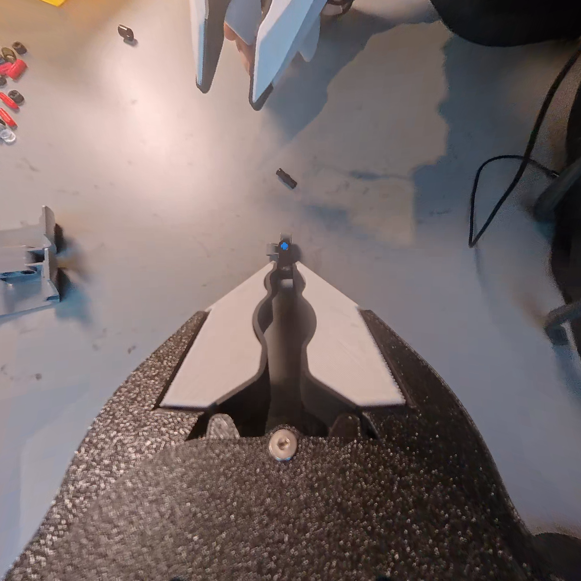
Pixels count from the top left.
Operator: Am I right that the spot at pixel <161, 529> is closer to the camera than the spot at pixel <171, 172>, or not?
Robot: yep
Operator: please estimate depth for the spot at pixel <28, 144>
(in inches)
Robot: ~7 inches
Operator: From the camera, how far is the spot at pixel <278, 10> (inches)?
Robot: ~4 inches
Operator: Give the 3D distance separating the spot at pixel <161, 529> and the spot at pixel <171, 172>. (in inches)
Robot: ~7 inches
Operator: How much deeper does the spot at pixel <71, 136> sit in the image than the spot at pixel <38, 295> (inches)?
Robot: ~1 inch
Operator: Checking: how far is the spot at pixel <570, 14> from my camera right now (inches)?
Robot: ~8 inches
Operator: What is the Euclidean distance between the spot at pixel <28, 144> and the spot at pixel <38, 295> (inches)?
Robot: ~5 inches
